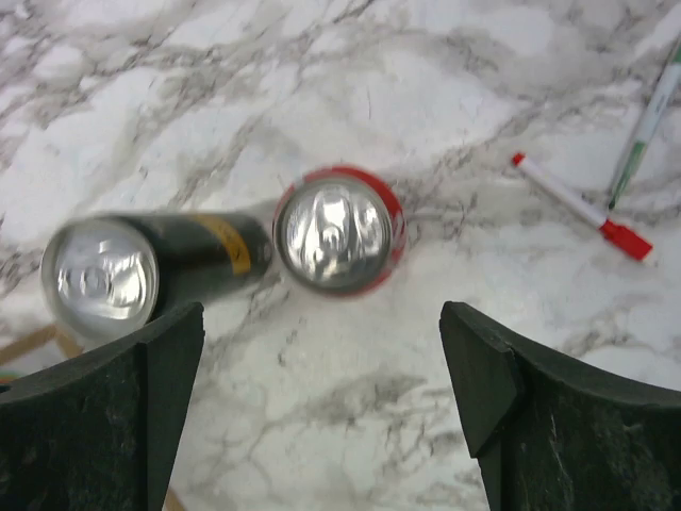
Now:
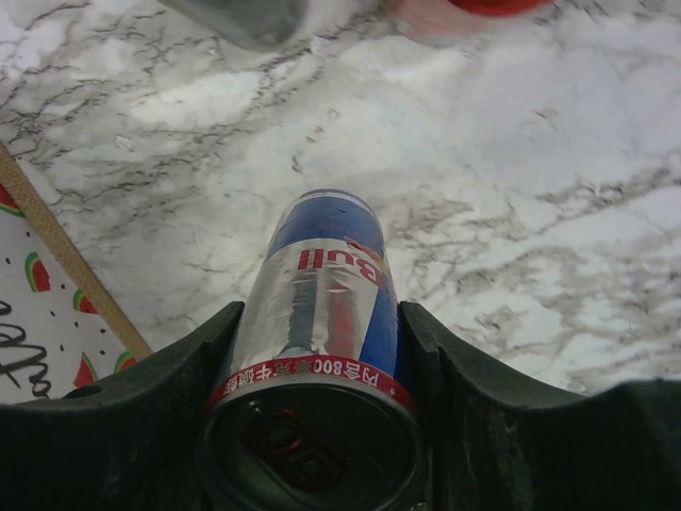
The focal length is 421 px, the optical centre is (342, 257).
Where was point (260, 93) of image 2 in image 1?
[249, 312]
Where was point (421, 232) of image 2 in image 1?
[388, 404]
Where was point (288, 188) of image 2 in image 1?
[278, 378]
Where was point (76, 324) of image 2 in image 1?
hidden
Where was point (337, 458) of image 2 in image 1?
moved
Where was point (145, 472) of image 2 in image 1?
on the gripper
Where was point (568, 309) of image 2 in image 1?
hidden
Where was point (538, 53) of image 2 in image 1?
[451, 260]
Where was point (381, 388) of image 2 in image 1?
moved
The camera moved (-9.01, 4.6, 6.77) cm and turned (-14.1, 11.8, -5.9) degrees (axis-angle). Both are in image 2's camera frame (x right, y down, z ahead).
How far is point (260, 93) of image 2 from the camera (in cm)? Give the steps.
Same point in image 1: (249, 312)
Lens distortion: small
With the camera's turn undone = (249, 312) rotated by (14.1, -11.8, 5.9) degrees = (152, 193)
Disparity in x = 152 - 260 = -108 px
Pixels from centre = 152 - 342 = -190 px
Depth = (focal length * move right - pixels from centre * move ahead) / disparity = (421 * (-9.01) - (-190) * 6.77) / (-108) = (-3793.21 - (-1286.3)) / (-108) = -2506.91 / (-108) = 23.2 cm
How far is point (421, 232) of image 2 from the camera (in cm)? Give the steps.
Same point in image 1: (388, 404)
Lens distortion: small
With the camera's turn undone = (388, 404) rotated by (14.1, -11.8, 5.9) degrees = (291, 294)
Disparity in x = 291 - 421 = -130 px
Pixels from centre = 291 - 342 = -51 px
Depth = (focal length * move right - pixels from centre * move ahead) / disparity = (421 * (-9.01) - (-51) * 6.77) / (-130) = (-3793.21 - (-345.27)) / (-130) = -3447.94 / (-130) = 26.5 cm
